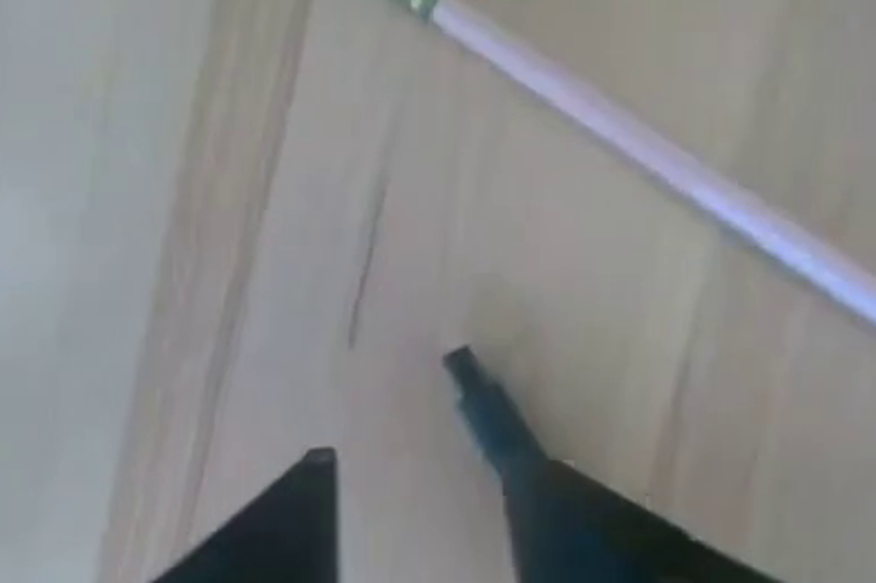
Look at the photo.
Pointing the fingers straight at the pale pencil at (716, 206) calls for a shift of 2.3 inches to the right and 1.4 inches up.
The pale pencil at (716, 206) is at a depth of 5.4 inches.
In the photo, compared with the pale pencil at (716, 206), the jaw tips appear lower.
